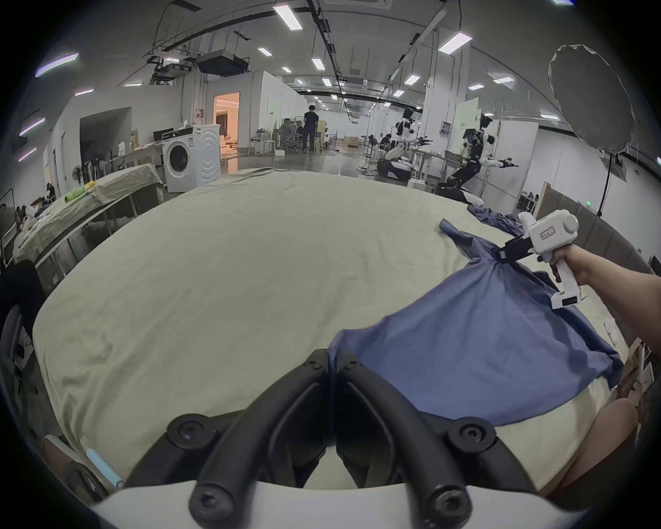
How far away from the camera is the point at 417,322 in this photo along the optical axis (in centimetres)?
20.9

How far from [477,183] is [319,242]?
4.143m

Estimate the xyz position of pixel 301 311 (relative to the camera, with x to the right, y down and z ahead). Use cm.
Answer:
(-3.3, 5.4, 22.1)

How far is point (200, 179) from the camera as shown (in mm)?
2001

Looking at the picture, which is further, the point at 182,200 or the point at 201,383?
the point at 182,200

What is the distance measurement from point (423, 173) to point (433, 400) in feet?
15.346

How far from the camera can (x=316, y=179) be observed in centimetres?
80.0

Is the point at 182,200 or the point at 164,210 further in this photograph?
the point at 182,200

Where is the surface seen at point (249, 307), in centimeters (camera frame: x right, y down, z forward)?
(-9.4, 5.0, 21.6)

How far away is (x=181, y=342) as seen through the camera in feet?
0.523

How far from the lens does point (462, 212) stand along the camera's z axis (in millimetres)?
731

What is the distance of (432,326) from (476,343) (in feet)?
0.216

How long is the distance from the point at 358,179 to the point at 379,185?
11.2cm

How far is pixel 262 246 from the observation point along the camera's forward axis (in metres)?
0.328

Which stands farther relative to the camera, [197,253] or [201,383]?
[197,253]

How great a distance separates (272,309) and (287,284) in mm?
46

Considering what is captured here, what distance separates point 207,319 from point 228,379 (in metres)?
0.078

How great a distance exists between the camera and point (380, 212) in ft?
1.763

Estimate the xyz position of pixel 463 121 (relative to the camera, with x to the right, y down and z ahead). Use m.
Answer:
(2.714, -2.956, 2.791)

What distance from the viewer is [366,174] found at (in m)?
3.823

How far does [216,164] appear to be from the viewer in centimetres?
224.8

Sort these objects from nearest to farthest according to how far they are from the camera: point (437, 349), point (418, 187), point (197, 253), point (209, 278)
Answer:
point (437, 349), point (209, 278), point (197, 253), point (418, 187)

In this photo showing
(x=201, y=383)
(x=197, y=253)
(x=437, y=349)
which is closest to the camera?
(x=201, y=383)
